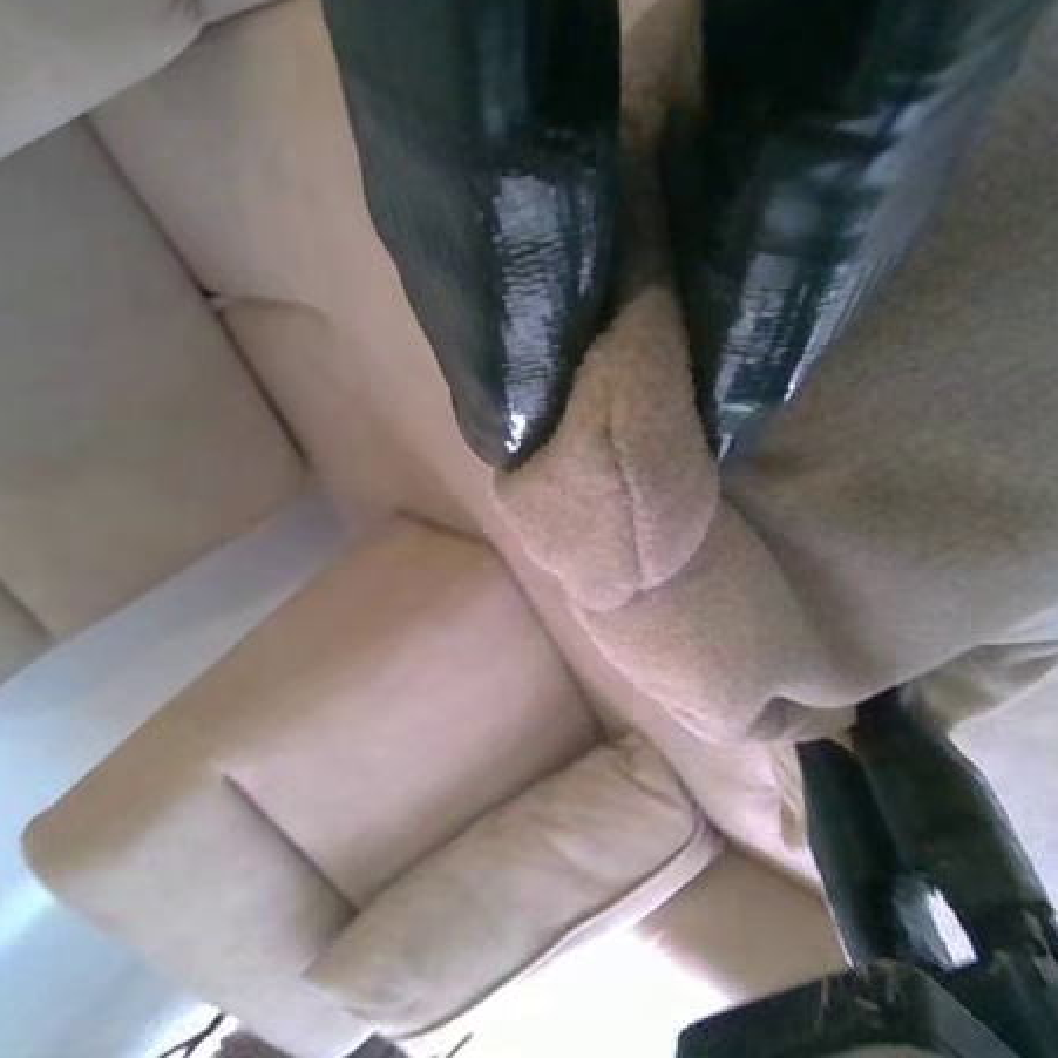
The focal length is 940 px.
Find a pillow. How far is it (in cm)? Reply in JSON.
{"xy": [580, 855], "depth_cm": 109.0}
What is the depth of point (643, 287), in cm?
7.0
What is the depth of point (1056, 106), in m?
0.090
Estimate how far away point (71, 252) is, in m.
0.983
